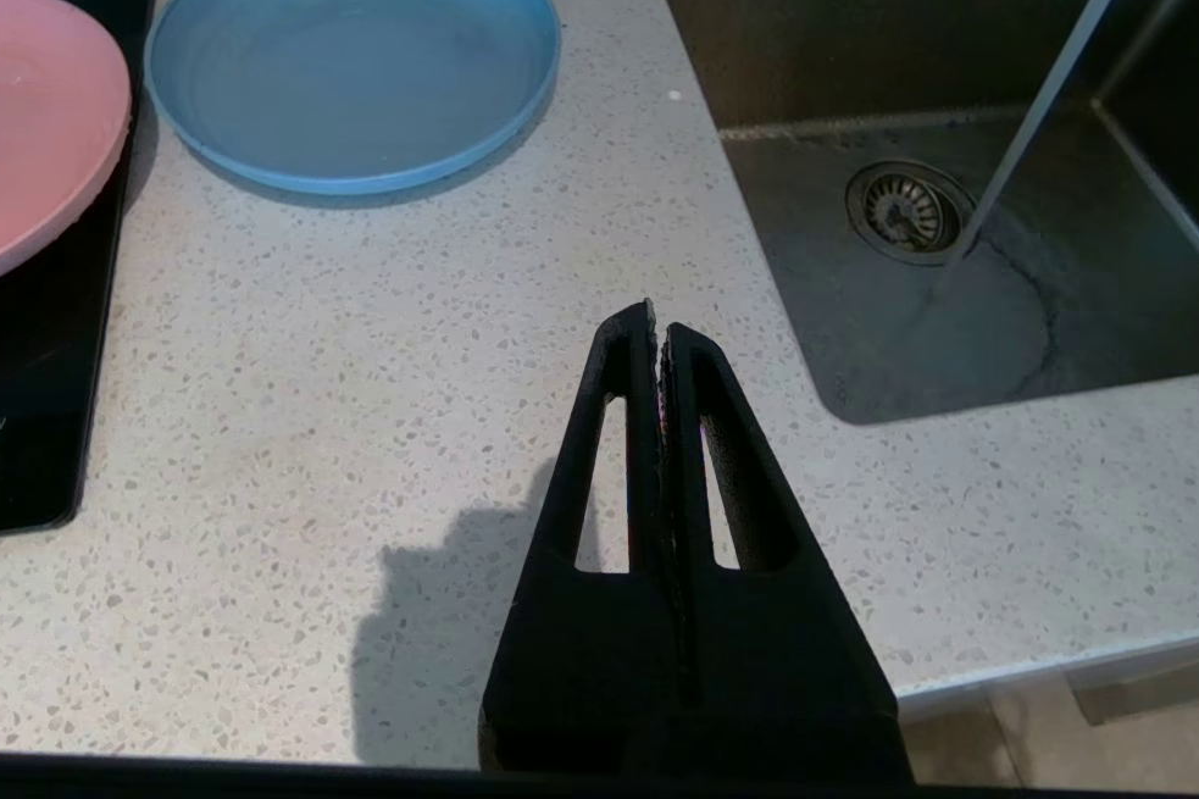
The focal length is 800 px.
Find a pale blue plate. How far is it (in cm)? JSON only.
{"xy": [353, 50], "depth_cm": 40.7}
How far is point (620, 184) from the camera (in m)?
0.373
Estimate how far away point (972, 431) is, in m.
0.314
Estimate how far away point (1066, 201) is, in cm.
69.4
